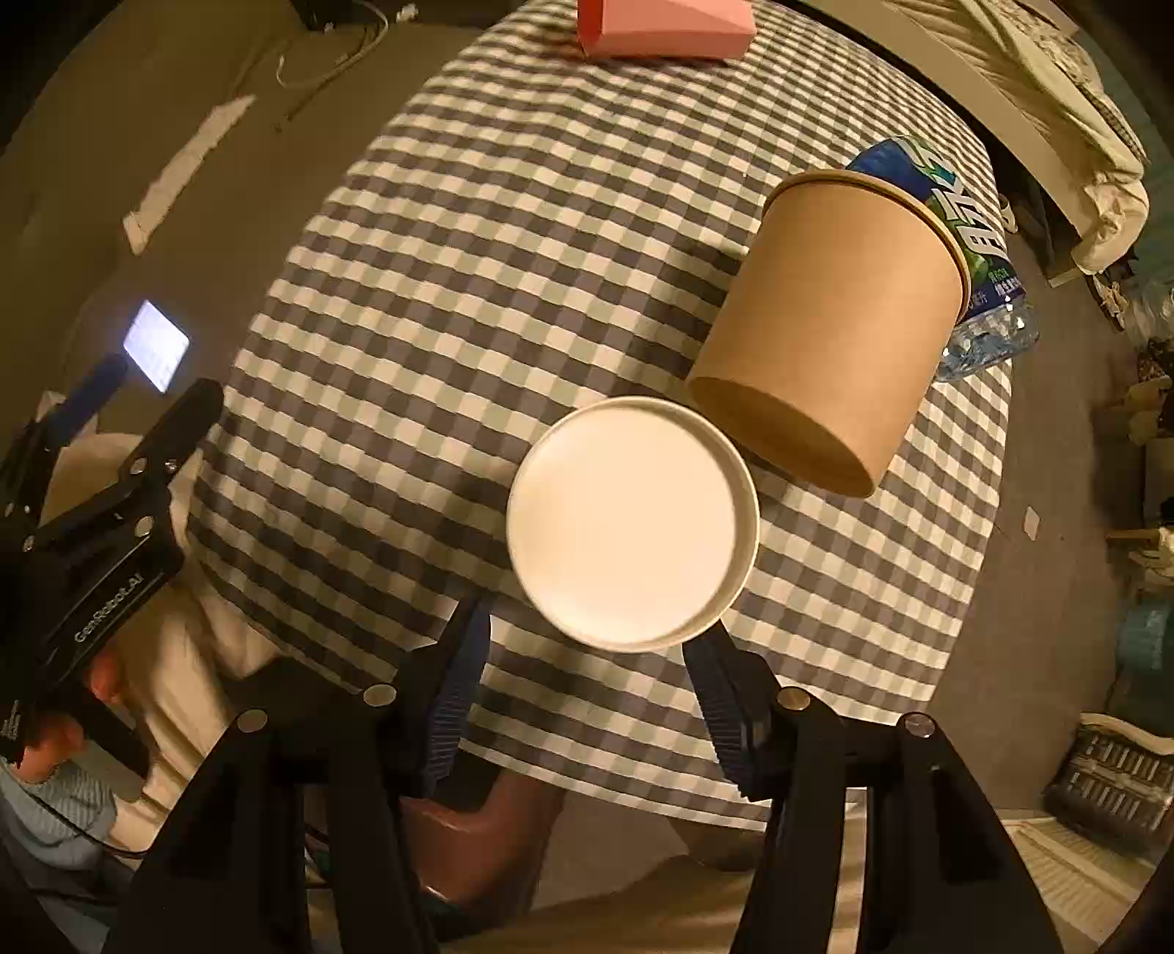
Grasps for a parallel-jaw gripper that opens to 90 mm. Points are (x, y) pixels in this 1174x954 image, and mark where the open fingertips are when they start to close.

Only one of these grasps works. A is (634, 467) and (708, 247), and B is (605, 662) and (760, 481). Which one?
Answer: B

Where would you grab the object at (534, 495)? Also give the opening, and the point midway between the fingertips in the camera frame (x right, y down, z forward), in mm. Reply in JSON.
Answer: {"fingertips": [[583, 654], [659, 385]], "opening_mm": 76, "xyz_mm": [9, 7, 119]}

